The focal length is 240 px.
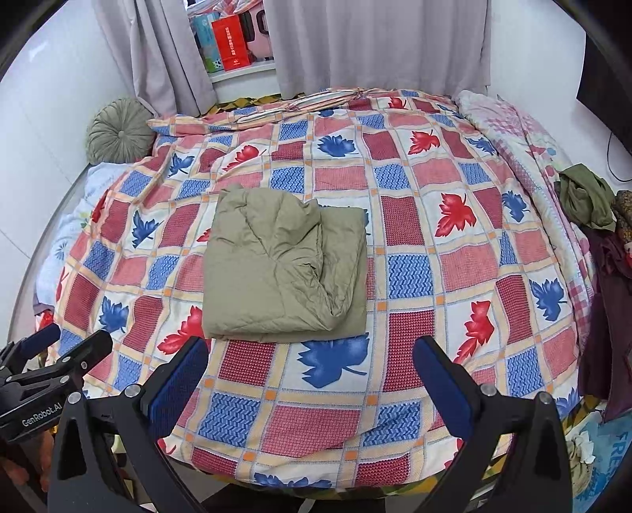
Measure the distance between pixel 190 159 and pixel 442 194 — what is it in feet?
2.695

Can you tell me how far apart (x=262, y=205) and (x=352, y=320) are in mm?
263

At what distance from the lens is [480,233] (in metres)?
0.474

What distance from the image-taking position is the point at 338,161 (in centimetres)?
66.0

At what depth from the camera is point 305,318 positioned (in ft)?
1.117

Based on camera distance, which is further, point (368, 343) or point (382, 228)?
point (382, 228)

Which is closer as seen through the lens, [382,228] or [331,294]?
[331,294]

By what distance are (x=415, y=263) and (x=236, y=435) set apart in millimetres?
483

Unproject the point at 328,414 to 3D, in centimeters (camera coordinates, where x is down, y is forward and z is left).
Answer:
(24.0, 35.4, -3.1)

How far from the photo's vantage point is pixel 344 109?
0.789 m

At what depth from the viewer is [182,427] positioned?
0.347 meters

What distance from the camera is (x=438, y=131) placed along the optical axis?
0.651 m

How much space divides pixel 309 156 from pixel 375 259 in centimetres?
37.0

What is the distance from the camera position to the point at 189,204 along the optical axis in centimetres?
64.1

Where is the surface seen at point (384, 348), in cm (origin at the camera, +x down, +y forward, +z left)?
(14.2, 41.0, -13.6)

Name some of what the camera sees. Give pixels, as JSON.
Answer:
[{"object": "crumpled dark-green cloth", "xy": [584, 197]}]

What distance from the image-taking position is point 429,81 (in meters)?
0.798

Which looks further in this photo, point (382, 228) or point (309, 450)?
point (382, 228)
